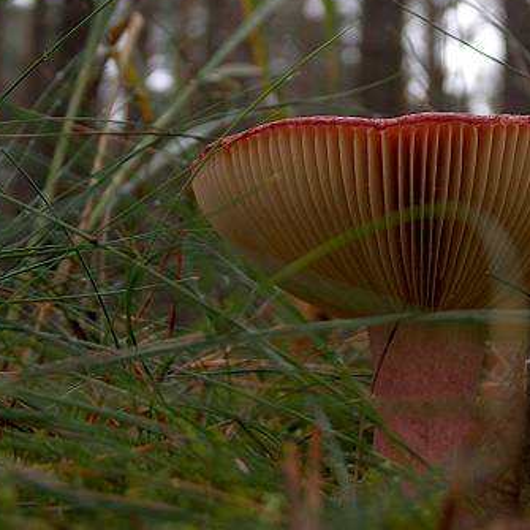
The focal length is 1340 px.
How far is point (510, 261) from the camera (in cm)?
24.3
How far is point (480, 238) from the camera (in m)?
0.238
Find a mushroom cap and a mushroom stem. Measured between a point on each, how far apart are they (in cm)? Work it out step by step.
Mushroom cap: pixel (440, 212), depth ≈ 23.6 cm
Mushroom stem: pixel (426, 388), depth ≈ 24.9 cm
Difference across the image ≈ 3.3 cm
Depth difference = 24.9 - 23.6 = 1.3 cm
Distance = sqrt(difference across the image^2 + depth difference^2) = sqrt(3.3^2 + 1.3^2) = 3.5 cm
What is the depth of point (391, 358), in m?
0.251
